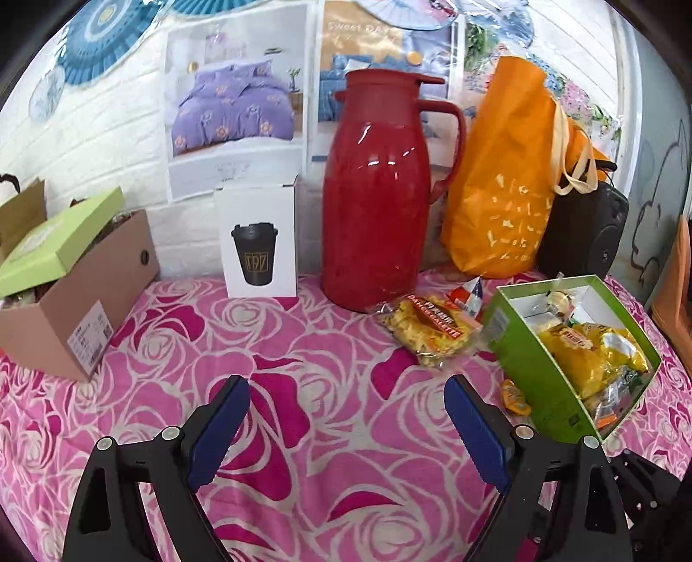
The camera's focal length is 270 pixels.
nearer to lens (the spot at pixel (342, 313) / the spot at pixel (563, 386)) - the spot at pixel (563, 386)
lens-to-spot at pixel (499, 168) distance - 269mm
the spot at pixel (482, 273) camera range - 354mm
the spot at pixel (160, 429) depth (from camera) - 179mm
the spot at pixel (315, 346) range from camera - 273mm
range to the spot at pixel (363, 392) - 235mm
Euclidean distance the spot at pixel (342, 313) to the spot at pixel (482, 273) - 215mm
